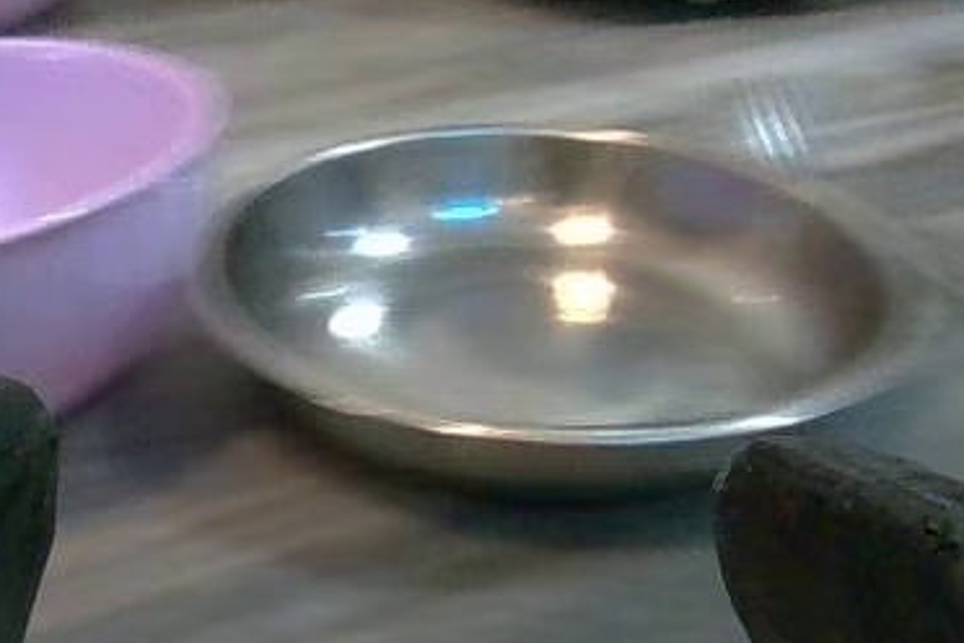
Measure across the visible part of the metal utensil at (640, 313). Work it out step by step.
Actual size ≈ 14.0 cm
Opposite edges: (200, 296), (920, 325)
Size in pixels = √((920 − 200)² + (325 − 296)²) = 721 px
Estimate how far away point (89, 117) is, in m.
0.247
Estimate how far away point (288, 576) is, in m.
0.183
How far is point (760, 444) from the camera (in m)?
0.097
